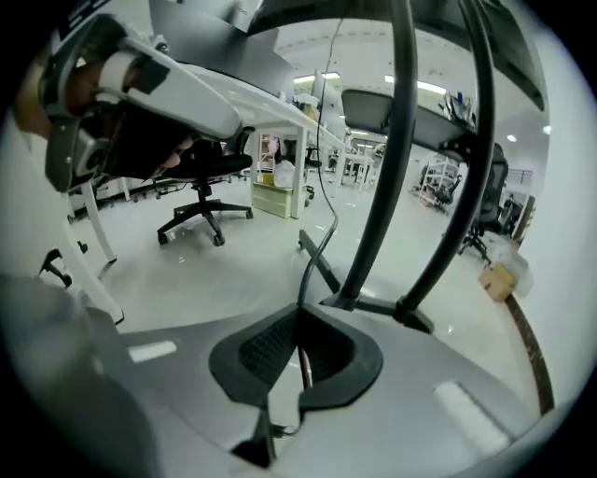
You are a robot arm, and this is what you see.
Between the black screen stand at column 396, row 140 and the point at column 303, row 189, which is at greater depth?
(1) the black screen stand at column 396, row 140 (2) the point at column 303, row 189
(2) the point at column 303, row 189
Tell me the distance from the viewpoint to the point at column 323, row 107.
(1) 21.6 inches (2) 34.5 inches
(2) 34.5 inches
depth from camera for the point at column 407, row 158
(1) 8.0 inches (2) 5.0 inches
(1) 8.0 inches
